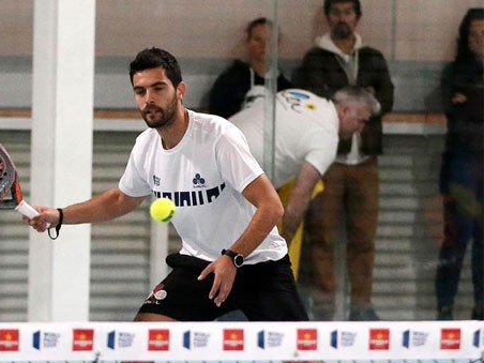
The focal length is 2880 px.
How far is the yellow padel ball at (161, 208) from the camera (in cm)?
993.0
